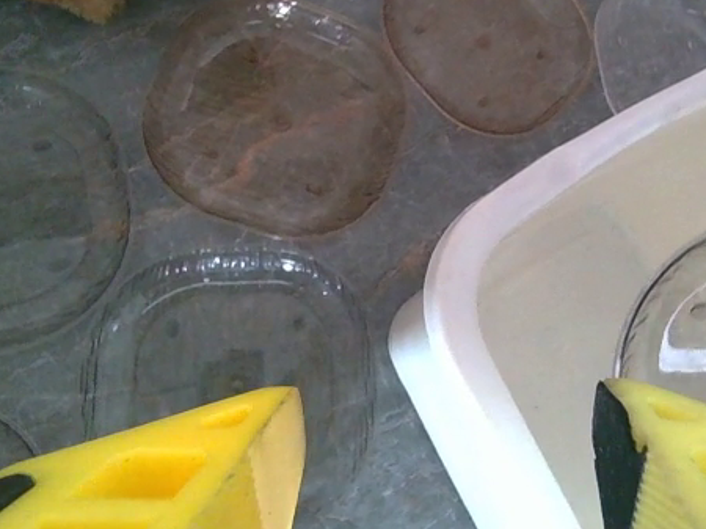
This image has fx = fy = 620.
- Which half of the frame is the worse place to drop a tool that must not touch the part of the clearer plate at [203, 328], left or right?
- left
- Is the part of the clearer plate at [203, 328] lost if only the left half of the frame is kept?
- no
